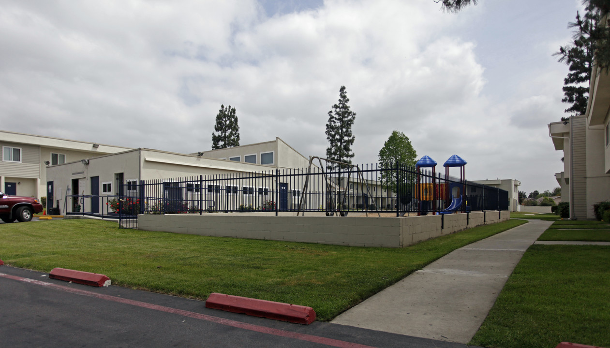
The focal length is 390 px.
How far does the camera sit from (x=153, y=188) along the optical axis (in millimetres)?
16828

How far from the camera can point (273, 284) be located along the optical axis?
6.14 m

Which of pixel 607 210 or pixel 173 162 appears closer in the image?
pixel 607 210

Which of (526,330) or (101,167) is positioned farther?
(101,167)

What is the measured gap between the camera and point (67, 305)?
5.38 metres

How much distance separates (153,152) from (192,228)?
1011cm

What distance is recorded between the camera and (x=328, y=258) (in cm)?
876

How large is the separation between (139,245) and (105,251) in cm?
109

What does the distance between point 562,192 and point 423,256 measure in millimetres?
39050

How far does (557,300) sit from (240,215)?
9.70 m

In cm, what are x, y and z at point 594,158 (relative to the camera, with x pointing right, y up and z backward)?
(1708, 90, -2325)

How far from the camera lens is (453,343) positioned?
12.8 feet

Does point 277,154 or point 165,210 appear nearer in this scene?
point 165,210

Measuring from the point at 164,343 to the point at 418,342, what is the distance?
8.36ft

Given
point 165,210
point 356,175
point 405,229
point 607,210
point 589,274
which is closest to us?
point 589,274

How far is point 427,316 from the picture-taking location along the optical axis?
4750 millimetres

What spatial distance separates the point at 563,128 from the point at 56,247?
101ft

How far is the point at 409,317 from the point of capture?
15.5 ft

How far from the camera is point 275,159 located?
33156 millimetres

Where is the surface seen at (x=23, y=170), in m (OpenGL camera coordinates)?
(-24.74, 0.32, -34.59)

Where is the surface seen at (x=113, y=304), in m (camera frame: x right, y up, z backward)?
(-2.61, -1.79, -5.38)

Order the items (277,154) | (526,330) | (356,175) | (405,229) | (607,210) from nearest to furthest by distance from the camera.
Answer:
(526,330) < (405,229) < (356,175) < (607,210) < (277,154)

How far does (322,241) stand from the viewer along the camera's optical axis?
445 inches
